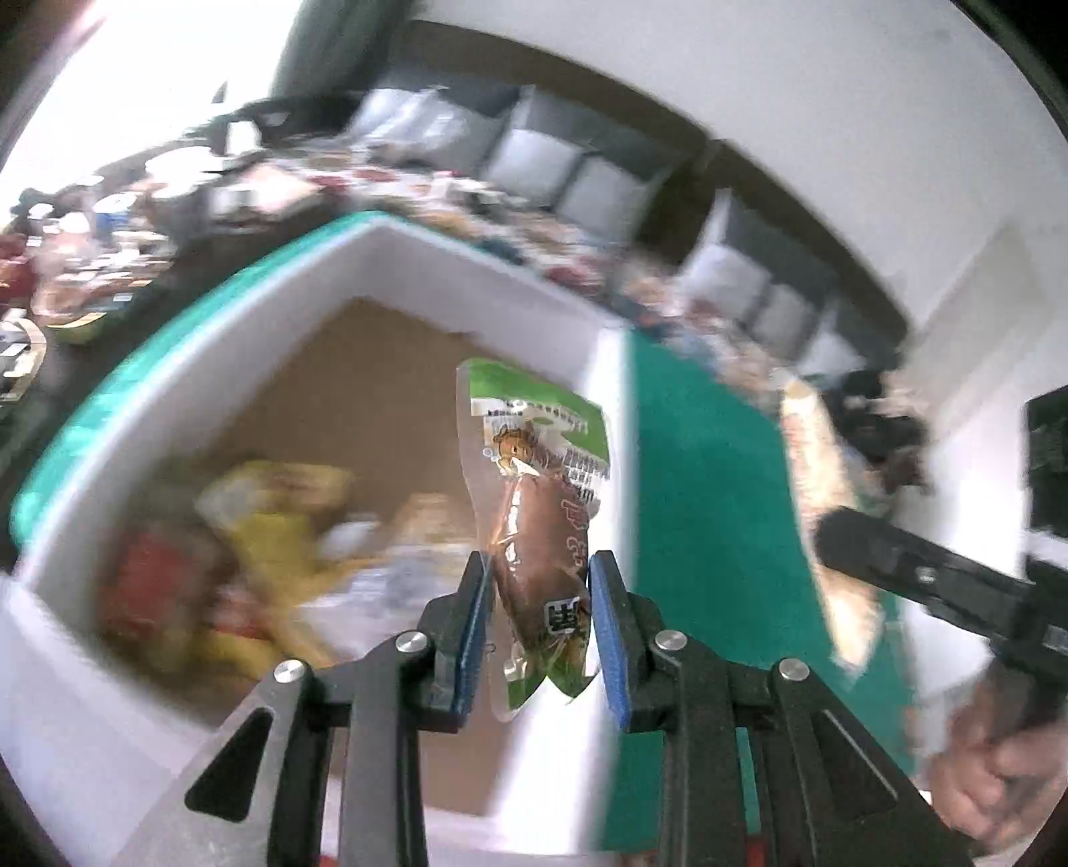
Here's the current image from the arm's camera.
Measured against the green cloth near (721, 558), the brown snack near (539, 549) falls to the left in the image.
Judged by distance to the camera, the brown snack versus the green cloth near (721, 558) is closer.
